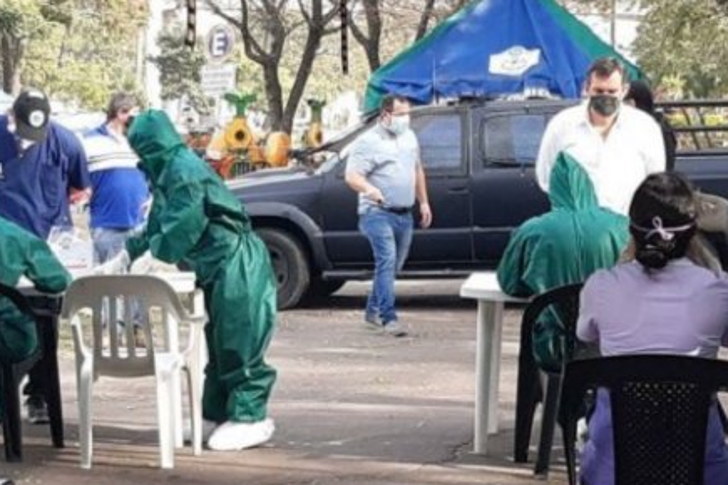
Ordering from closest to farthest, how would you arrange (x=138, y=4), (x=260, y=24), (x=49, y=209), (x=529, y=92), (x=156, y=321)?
(x=49, y=209) < (x=156, y=321) < (x=529, y=92) < (x=260, y=24) < (x=138, y=4)

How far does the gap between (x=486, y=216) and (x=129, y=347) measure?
7.20 metres

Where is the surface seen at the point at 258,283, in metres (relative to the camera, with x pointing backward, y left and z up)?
(-8.45, 0.53, -0.21)

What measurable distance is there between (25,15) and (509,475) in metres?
48.6

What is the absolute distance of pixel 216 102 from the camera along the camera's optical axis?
117ft

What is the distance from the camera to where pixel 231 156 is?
2755 cm

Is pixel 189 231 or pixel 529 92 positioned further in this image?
pixel 529 92

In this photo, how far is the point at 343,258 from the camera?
1501 cm

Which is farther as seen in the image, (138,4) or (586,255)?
(138,4)

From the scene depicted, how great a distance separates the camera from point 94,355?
26.8 feet

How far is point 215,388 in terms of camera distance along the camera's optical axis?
863 cm

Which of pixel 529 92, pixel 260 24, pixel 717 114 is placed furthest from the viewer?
pixel 260 24

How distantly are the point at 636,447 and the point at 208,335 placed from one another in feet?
13.6

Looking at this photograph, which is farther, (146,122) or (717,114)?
(717,114)

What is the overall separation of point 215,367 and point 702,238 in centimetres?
382

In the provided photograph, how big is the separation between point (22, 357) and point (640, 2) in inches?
1368

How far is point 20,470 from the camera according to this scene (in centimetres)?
808

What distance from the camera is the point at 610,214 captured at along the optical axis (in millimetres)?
7597

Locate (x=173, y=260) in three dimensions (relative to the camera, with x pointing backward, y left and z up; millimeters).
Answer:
(-8201, 937, -86)

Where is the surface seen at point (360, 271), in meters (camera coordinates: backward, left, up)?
(-15.04, 0.03, -0.26)

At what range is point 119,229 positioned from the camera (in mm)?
11897

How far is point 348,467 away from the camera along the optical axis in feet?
26.7

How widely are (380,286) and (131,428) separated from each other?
15.1 ft
